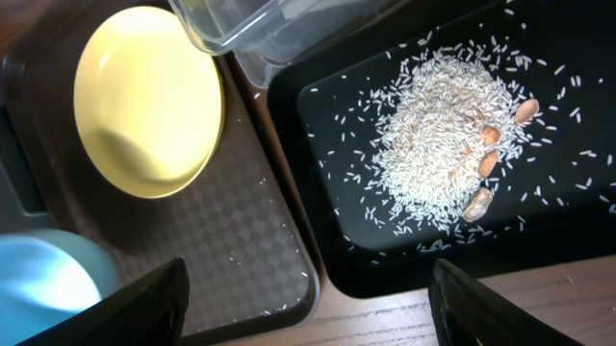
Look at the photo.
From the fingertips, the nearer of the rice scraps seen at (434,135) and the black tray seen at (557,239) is the rice scraps.
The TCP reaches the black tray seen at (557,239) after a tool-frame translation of 17.6 cm to the right, 6.2 cm down and 10.7 cm forward.
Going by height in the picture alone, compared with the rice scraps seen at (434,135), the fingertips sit lower.
